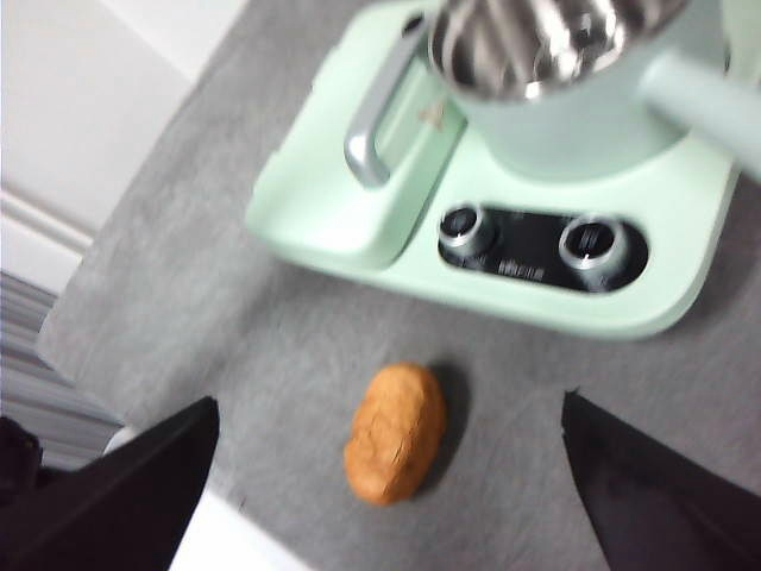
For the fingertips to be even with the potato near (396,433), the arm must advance 17.7 centimetres.
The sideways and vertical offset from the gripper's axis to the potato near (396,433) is 0.3 centimetres to the right and 13.8 centimetres down.
